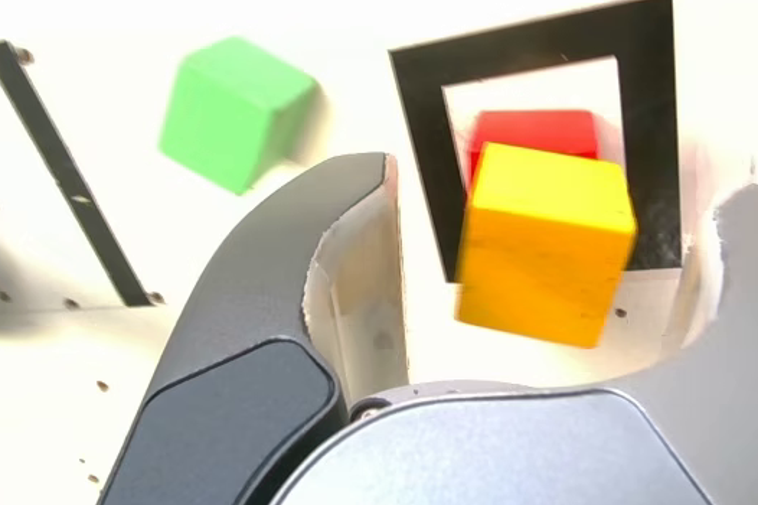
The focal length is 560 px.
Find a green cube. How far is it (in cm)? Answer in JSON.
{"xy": [234, 110], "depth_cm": 19.3}
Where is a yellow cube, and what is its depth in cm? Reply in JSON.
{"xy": [544, 243], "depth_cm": 14.4}
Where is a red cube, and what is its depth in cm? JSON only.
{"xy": [533, 130], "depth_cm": 19.1}
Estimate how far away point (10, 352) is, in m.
0.372
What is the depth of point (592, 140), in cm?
17.9
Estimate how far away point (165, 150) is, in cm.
20.8
